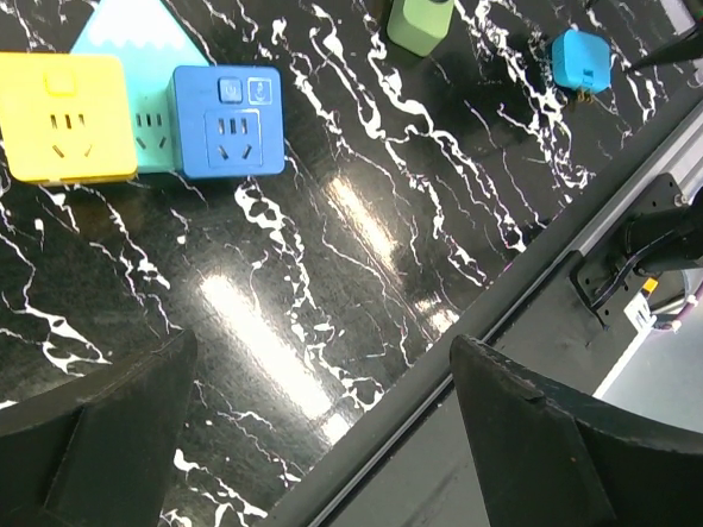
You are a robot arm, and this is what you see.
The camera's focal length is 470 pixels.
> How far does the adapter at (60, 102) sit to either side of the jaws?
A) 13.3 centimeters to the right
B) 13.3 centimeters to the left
B
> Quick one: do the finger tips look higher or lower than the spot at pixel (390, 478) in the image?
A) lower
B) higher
B
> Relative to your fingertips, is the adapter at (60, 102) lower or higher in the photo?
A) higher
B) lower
A
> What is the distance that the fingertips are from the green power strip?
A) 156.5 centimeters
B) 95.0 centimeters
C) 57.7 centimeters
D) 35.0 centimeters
D
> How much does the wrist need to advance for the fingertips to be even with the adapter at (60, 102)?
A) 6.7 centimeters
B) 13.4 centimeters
B
